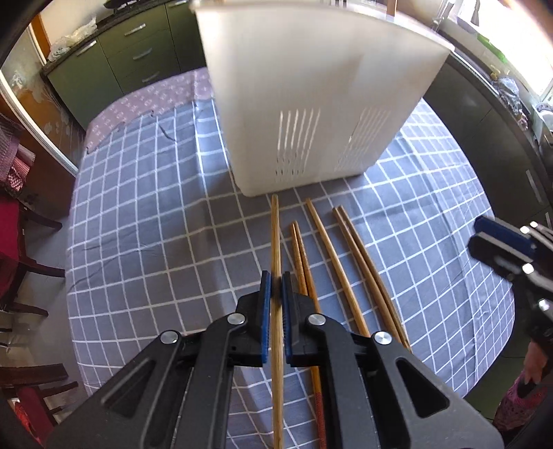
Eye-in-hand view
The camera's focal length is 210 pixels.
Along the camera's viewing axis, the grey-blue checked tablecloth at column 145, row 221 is 17.7 cm out.
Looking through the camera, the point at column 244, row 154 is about 12.7 cm away.
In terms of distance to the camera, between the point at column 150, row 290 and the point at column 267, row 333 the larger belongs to the point at column 150, row 290.
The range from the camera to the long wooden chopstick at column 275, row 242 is 14.2 cm.
